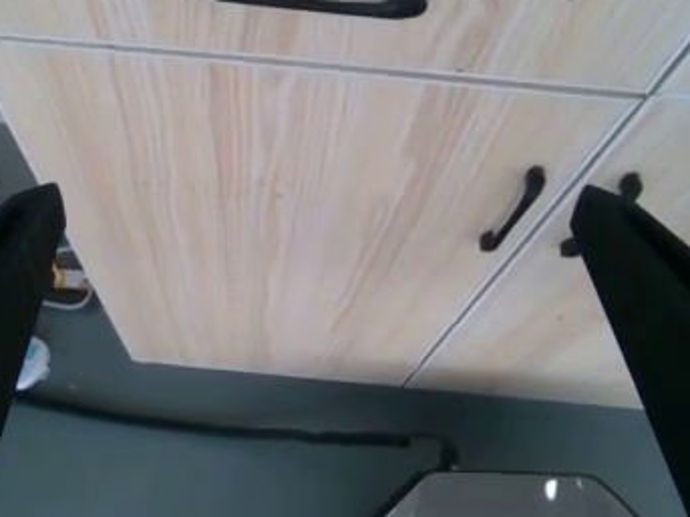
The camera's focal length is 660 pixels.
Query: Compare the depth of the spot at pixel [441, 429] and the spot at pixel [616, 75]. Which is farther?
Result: the spot at pixel [441, 429]
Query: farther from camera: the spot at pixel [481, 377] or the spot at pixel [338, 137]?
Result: the spot at pixel [481, 377]
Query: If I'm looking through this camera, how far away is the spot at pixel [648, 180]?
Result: 0.541 metres
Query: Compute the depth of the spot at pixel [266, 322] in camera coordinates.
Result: 0.859 metres
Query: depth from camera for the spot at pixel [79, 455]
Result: 1.016 metres
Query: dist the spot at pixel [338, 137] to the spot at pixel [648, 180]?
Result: 0.240 metres
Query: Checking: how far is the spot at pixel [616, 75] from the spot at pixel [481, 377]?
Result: 0.668 metres
